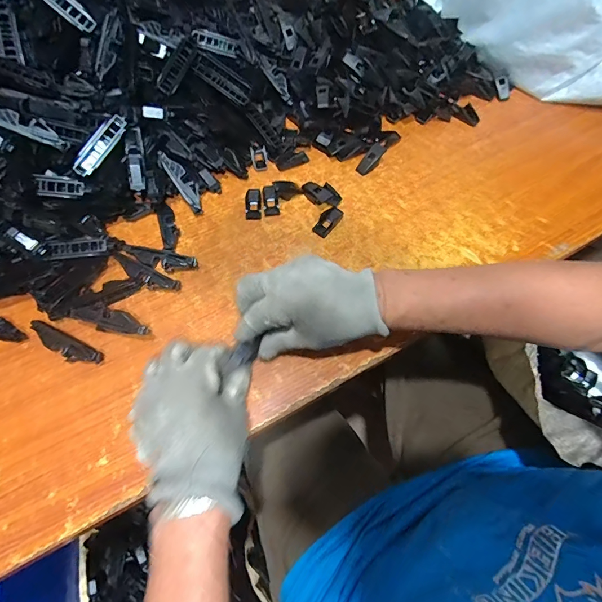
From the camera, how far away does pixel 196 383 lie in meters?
0.289

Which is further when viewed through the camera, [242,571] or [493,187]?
[242,571]

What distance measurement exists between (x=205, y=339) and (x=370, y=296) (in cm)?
17.4

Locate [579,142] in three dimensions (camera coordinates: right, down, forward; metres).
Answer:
(0.381, -0.217, 0.509)

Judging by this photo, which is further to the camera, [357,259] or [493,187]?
[493,187]

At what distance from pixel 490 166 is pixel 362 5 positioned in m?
0.266

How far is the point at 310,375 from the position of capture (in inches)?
14.24

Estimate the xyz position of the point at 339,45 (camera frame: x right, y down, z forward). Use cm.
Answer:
(4.9, -32.6, 47.5)

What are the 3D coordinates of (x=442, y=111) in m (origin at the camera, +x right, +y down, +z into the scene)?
(0.188, -0.253, 0.495)

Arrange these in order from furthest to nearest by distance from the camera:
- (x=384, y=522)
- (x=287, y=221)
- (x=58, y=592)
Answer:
(x=58, y=592)
(x=287, y=221)
(x=384, y=522)

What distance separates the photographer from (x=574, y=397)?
54.6cm

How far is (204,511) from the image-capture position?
25.5cm

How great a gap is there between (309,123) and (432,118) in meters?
0.168

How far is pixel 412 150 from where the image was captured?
484 mm

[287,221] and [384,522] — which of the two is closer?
[384,522]

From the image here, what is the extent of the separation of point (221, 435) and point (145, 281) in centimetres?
19.5

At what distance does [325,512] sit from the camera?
394 mm

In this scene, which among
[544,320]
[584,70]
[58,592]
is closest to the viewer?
[544,320]

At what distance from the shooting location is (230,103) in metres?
0.444

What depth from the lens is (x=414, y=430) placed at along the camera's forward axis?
1.589 ft

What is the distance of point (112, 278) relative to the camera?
397 millimetres

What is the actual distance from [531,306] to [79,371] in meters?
0.406

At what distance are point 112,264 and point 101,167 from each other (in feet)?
0.346
